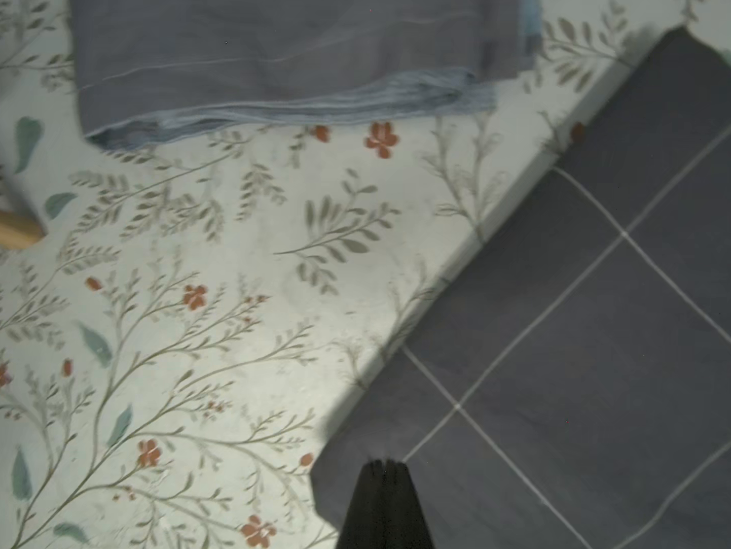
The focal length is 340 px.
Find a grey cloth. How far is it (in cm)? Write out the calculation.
Position in the image: (191, 61)
Opposite edges: (75, 68), (518, 68)
Size in the image = 518 - 75 = 443 px
True size ≈ 20.6 cm
Depth = focal length · true size / size in the image = 340 · 20.6 / 443 = 15.8 cm
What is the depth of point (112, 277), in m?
0.199
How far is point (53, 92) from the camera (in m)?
0.201
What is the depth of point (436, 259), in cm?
17.4
